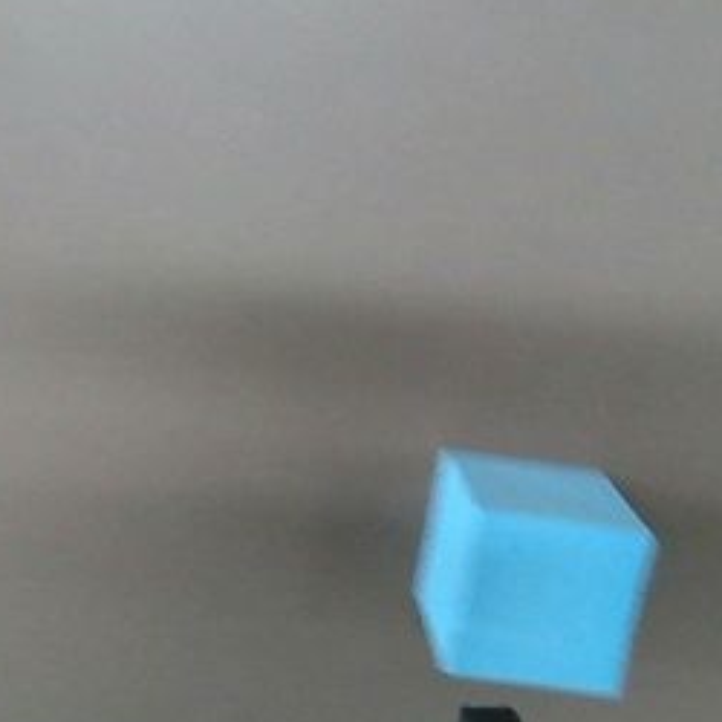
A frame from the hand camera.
What's the camera's distance to the sky-blue block in inches? Number only.
15.1
Please check if the sky-blue block's width goes beyond 8 inches. Yes or no?
No
